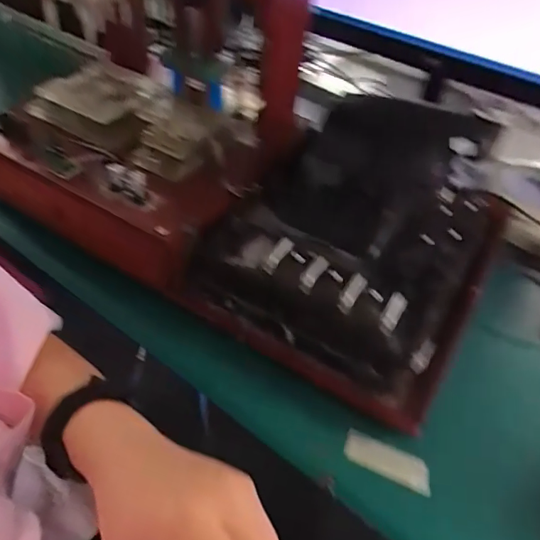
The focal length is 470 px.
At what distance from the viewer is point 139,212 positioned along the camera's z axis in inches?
15.16

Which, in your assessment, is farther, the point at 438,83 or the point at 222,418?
the point at 438,83

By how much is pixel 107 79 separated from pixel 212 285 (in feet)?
0.85

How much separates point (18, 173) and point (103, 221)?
0.336 ft

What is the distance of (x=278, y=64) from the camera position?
537 mm

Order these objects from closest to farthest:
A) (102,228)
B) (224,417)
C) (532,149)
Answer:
1. (224,417)
2. (102,228)
3. (532,149)

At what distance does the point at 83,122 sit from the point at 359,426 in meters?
0.38

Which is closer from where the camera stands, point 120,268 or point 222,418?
point 222,418

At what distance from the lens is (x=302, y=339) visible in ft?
1.21

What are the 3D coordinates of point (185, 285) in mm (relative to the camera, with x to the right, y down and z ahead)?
(-72, 14, 401)

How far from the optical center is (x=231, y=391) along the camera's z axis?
1.231ft

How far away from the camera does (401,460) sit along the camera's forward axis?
1.115ft

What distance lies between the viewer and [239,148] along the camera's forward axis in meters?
0.46

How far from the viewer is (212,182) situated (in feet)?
1.39

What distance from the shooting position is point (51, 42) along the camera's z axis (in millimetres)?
743

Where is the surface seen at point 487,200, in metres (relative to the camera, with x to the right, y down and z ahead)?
(0.208, -0.067, 0.450)

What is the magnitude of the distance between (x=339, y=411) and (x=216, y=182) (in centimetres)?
22.3

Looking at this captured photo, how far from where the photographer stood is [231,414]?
1.200ft

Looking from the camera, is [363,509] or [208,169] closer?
[363,509]

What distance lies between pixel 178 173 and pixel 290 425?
0.23 meters

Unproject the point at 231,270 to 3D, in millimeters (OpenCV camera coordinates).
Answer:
(-30, 0, 372)

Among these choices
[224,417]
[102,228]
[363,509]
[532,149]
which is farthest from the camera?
[532,149]

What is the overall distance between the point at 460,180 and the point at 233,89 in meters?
0.23
